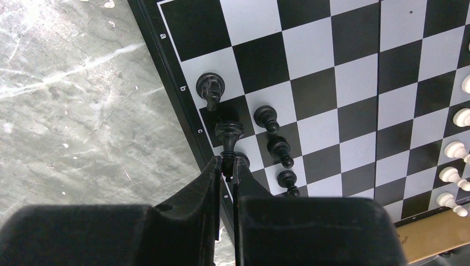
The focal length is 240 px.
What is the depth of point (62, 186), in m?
0.184
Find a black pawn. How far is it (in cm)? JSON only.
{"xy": [265, 116], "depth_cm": 16.0}
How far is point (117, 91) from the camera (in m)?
0.159
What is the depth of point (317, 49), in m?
0.153
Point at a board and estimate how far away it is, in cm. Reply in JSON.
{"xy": [356, 65], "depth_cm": 16.3}
